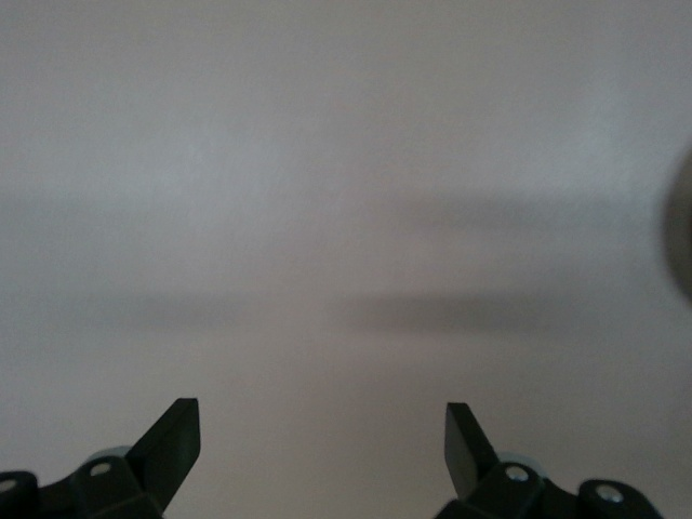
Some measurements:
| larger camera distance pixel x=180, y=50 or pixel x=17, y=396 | pixel x=17, y=396 |
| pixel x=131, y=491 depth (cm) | 10.4 |
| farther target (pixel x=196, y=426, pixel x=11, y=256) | pixel x=11, y=256 |
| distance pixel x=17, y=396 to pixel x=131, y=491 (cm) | 38.9 |
